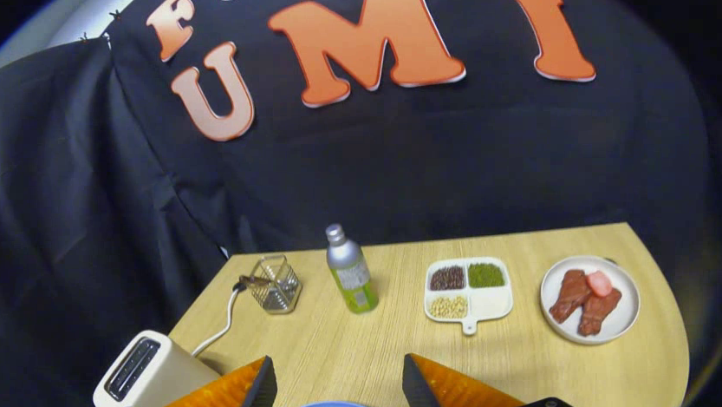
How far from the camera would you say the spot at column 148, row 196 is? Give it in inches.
It's about 35.9 in away.
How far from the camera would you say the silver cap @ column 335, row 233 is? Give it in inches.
It's about 18.1 in away.
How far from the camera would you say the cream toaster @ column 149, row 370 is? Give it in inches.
It's about 10.1 in away.
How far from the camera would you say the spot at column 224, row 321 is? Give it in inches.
It's about 22.7 in away.
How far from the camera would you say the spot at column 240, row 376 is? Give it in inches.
It's about 3.8 in away.
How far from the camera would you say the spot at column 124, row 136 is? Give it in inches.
It's about 32.5 in away.
